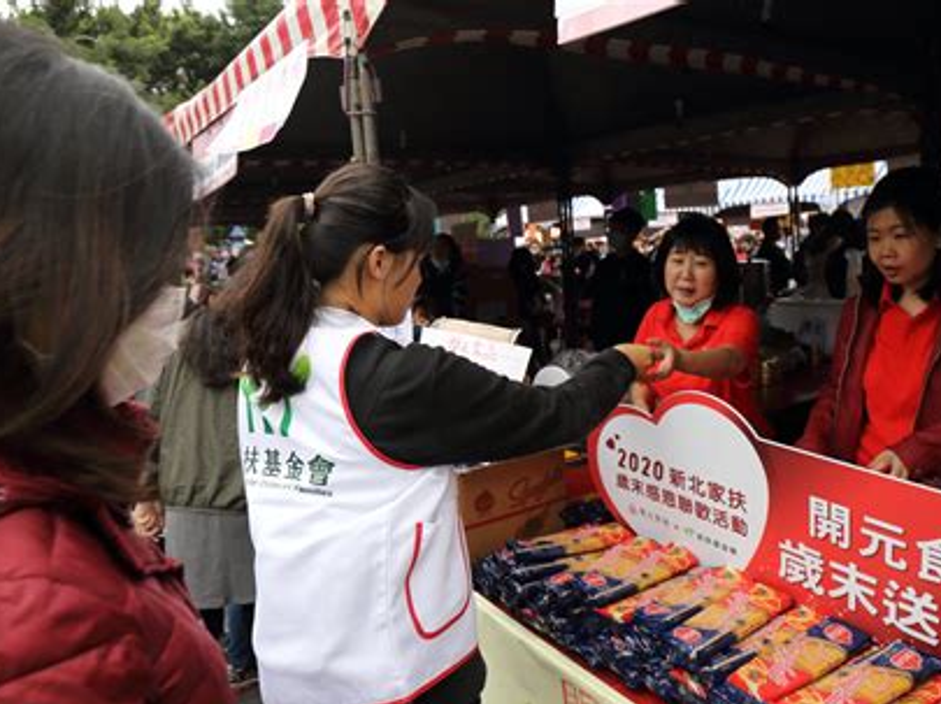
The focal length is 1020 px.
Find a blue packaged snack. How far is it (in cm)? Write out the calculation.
Location: (726, 623)
Opposite edges: (672, 651), (784, 593)
Apparent size = sqrt((784 - 672)**2 + (651 - 593)**2) = 126 px
Actual size ~ 17.5 cm
Depth = focal length * actual size / apparent size = 1020 * 17.5 / 126 = 141.7 cm
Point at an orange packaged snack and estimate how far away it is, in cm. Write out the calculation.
Location: (677, 598)
Opposite edges: (609, 619), (742, 575)
Apparent size = sqrt((742 - 609)**2 + (619 - 575)**2) = 140 px
Actual size ~ 20.7 cm
Depth = focal length * actual size / apparent size = 1020 * 20.7 / 140 = 150.8 cm
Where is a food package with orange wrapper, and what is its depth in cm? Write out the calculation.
Location: (542, 561)
Opposite edges: (475, 584), (626, 528)
Apparent size = sqrt((626 - 475)**2 + (584 - 528)**2) = 161 px
Actual size ~ 26.6 cm
Depth = focal length * actual size / apparent size = 1020 * 26.6 / 161 = 168.5 cm
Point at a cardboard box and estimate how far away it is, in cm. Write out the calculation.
Location: (512, 500)
Opposite edges: (465, 526), (563, 470)
Apparent size = sqrt((563 - 465)**2 + (526 - 470)**2) = 113 px
Actual size ~ 20.2 cm
Depth = focal length * actual size / apparent size = 1020 * 20.2 / 113 = 182.3 cm
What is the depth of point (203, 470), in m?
2.103
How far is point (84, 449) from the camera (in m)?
0.852
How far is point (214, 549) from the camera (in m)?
2.141
